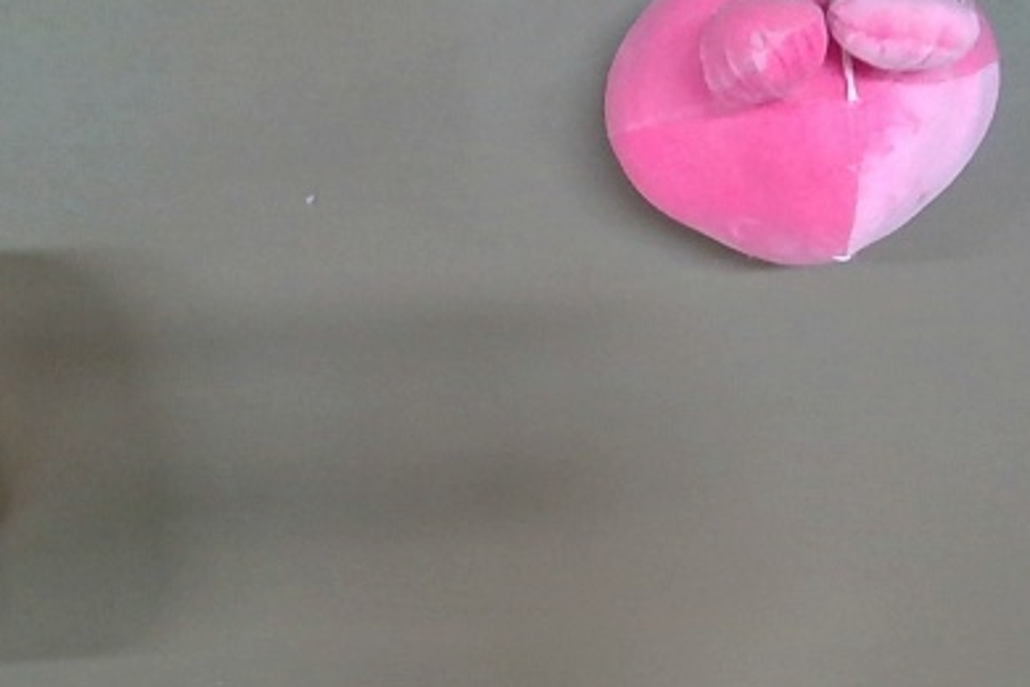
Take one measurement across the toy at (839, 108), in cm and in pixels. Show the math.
True size ≈ 16.4 cm
Endpoints: (646, 12), (960, 169)
Apparent size = √((960 - 646)² + (169 - 12)²) = 351 px
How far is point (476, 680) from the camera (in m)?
0.652
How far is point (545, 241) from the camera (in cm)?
58.9
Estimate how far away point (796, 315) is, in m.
0.597
